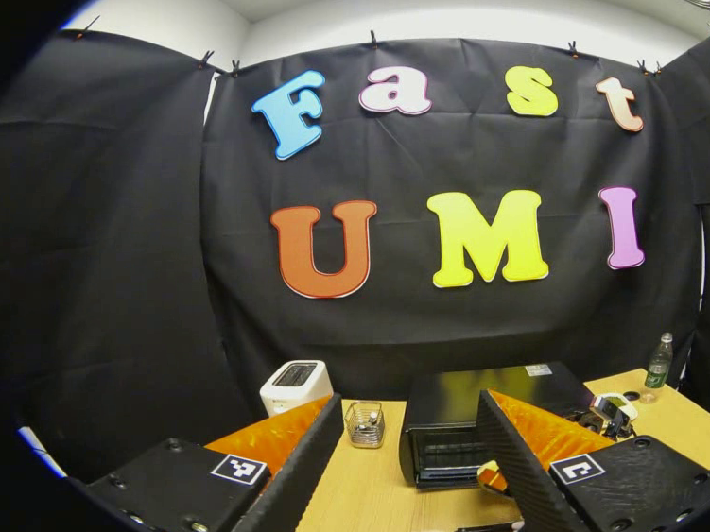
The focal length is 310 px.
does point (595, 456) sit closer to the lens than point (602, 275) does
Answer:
yes
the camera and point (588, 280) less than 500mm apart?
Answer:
no
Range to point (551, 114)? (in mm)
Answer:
The estimated depth of point (551, 114) from the camera is 650mm.
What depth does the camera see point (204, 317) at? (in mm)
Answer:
Seen from the camera, point (204, 317) lies at a depth of 783mm.
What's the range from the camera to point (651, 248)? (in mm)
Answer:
Point (651, 248) is at a depth of 576mm.
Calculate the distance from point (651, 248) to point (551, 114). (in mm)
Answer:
The distance from point (651, 248) to point (551, 114) is 571mm.
